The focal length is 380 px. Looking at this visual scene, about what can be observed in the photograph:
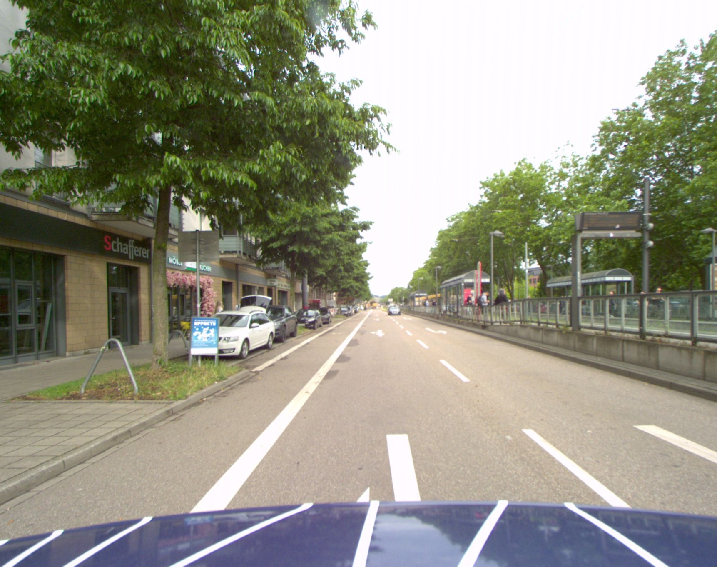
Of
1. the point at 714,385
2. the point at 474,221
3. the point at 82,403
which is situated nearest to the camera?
the point at 714,385

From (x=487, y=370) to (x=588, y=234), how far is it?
4656 millimetres

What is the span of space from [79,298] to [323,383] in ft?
28.1

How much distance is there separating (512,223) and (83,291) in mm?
38901

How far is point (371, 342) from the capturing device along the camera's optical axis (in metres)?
16.9

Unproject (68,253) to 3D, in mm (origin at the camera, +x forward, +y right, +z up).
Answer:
(11450, -8326, 836)

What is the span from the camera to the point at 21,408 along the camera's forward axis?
20.9 feet

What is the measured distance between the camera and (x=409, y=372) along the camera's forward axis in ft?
30.5

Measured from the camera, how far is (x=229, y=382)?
8.37 meters

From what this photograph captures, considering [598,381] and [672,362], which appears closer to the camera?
[672,362]

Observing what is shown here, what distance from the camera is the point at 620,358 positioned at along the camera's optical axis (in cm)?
779

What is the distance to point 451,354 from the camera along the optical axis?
1196cm

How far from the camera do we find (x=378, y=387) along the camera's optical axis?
7.66 metres

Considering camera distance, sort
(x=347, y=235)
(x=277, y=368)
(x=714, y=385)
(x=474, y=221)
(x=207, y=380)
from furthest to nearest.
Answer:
(x=474, y=221)
(x=347, y=235)
(x=277, y=368)
(x=207, y=380)
(x=714, y=385)

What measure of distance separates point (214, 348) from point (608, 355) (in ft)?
30.1

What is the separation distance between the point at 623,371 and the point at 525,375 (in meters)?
1.89

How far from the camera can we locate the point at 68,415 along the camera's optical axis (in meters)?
5.93

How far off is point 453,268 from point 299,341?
2190 inches

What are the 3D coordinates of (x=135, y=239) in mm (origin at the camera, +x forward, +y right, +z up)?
(14748, -8273, 1594)

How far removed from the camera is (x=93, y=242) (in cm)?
1228

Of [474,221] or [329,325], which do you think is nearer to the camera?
[329,325]

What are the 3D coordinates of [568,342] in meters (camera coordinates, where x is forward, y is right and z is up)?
(10.05, 5.79, -1.62)

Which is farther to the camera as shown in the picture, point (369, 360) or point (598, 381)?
point (369, 360)
